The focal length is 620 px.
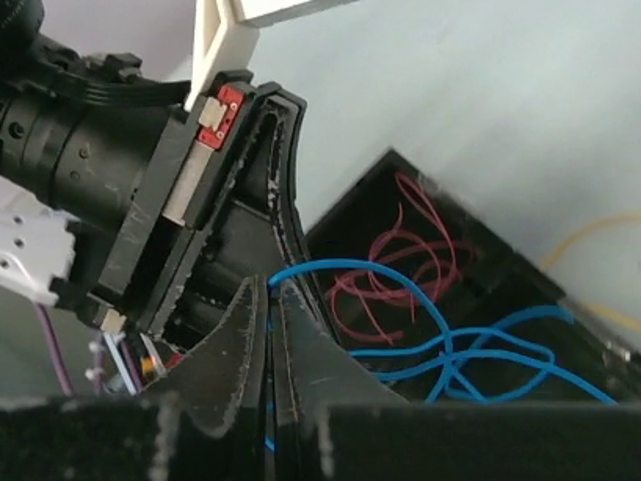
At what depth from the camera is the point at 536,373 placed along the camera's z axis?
411mm

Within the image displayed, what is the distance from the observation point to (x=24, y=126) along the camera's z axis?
0.203m

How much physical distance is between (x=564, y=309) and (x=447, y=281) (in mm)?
110

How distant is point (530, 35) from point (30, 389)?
1.975 feet

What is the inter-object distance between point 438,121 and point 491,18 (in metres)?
0.109

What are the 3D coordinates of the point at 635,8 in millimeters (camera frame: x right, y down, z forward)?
(249, -184, 495)

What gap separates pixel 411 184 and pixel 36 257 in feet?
0.916

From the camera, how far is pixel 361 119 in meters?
0.572

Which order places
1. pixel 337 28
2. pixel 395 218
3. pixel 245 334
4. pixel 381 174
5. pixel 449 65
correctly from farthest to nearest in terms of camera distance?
pixel 337 28, pixel 449 65, pixel 395 218, pixel 381 174, pixel 245 334

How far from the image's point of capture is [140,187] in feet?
0.647

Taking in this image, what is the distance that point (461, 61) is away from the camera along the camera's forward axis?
0.547 metres

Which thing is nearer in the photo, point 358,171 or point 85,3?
point 358,171

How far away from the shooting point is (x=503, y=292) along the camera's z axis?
387 mm

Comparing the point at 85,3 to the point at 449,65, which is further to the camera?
the point at 85,3

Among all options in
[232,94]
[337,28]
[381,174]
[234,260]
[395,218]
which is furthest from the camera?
[337,28]

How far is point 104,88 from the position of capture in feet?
0.671

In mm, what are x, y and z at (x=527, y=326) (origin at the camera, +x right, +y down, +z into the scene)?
(129, 54, 395)

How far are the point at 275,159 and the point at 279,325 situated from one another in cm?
10.7

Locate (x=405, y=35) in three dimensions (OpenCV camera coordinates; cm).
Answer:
(8.0, -19.6, 58.5)

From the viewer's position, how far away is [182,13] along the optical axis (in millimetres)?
728

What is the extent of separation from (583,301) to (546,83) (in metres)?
0.183

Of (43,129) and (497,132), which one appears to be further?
(497,132)

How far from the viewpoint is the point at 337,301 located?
512 mm
